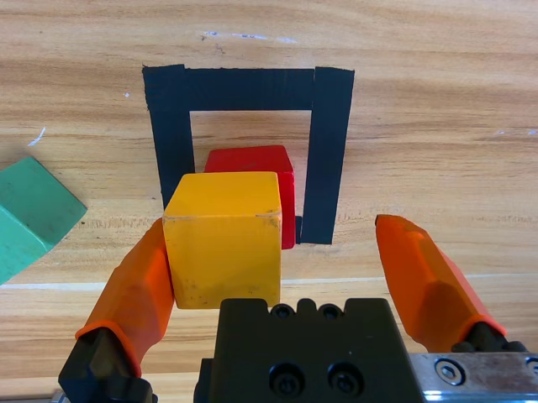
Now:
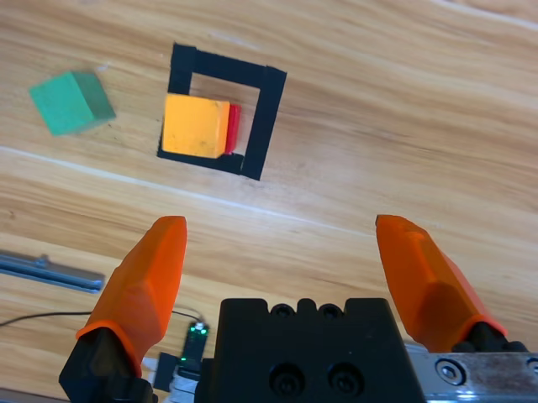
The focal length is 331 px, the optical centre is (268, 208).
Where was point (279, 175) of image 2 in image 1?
[360, 229]
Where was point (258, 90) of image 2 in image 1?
[308, 112]
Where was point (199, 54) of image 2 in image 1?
[193, 76]
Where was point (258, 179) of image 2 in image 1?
[329, 242]
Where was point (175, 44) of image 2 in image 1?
[145, 70]
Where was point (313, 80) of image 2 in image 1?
[401, 72]
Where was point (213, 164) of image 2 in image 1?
hidden
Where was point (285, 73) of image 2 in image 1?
[351, 72]
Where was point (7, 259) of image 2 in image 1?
out of view
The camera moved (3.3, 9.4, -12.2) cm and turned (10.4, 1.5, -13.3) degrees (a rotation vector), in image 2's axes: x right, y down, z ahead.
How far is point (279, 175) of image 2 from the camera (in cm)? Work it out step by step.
Match in image 1: (360, 229)
Lens distortion: small
Without the rotation = (360, 229) rotated by (-10.4, -1.5, 13.3) degrees = (339, 310)
Shift in y = 310 - 175 = 135 px
Pixels from centre = 310 - 208 = 102 px
Depth = (focal length * move down - pixels from centre * move ahead) / shift = (331 * 9.4 - 102 * (-12.2)) / 135 = (3111.4 - (-1244.4)) / 135 = 4355.8 / 135 = 32.3 cm
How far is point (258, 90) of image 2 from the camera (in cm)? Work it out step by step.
Match in image 1: (308, 112)
Lens distortion: small
Without the rotation = (308, 112) rotated by (-10.4, -1.5, 13.3) degrees = (312, 184)
Shift in y = 184 - 90 = 94 px
Pixels from centre = 184 - 208 = -24 px
Depth = (focal length * move down - pixels from centre * move ahead) / shift = (331 * 9.4 - (-24) * (-12.2)) / 94 = (3111.4 - 292.8) / 94 = 2818.6 / 94 = 30.0 cm
